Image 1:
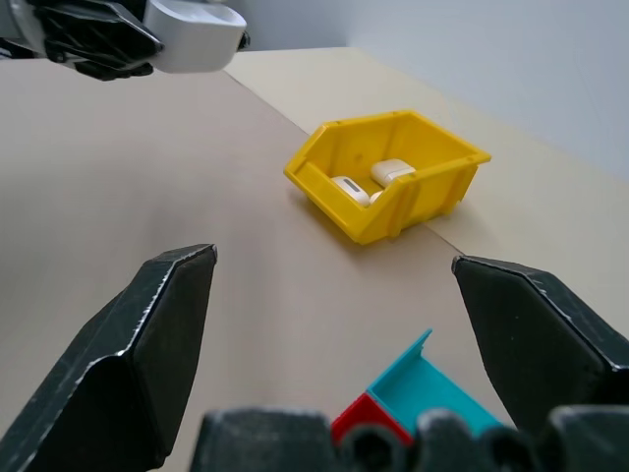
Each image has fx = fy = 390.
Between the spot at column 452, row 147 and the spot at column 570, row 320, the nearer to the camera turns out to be the spot at column 570, row 320.
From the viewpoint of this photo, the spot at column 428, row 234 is 38.2 cm away.
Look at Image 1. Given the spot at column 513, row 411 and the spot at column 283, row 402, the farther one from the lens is the spot at column 283, row 402.
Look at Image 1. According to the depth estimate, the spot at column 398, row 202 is 34.7 cm from the camera.
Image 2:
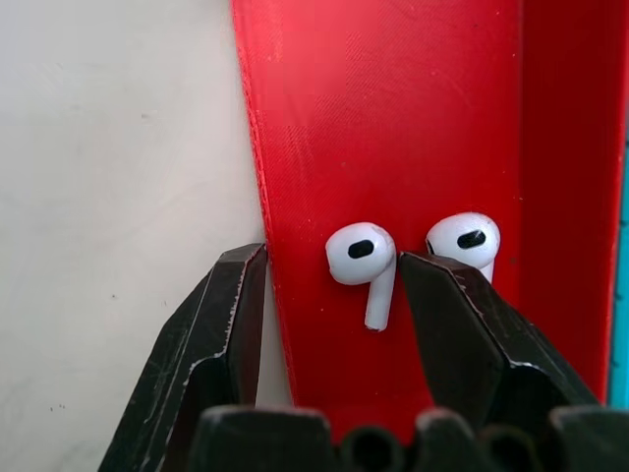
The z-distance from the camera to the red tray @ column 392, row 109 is 10.3 cm.
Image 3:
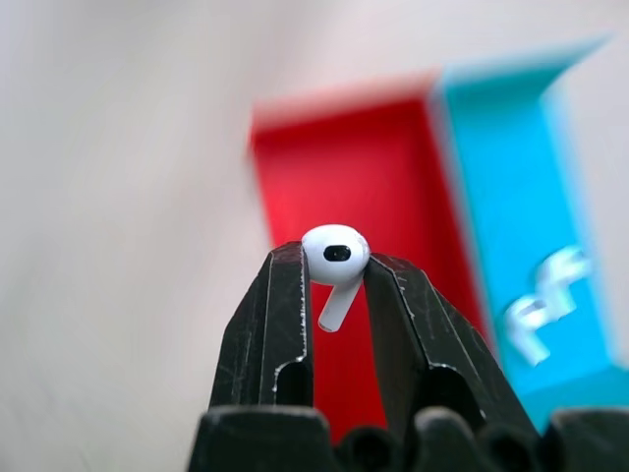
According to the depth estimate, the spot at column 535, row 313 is 17.5 cm from the camera.
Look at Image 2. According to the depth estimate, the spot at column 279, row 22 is 9.7 cm from the camera.
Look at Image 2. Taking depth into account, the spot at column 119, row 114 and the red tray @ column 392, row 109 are 7.1 cm apart.
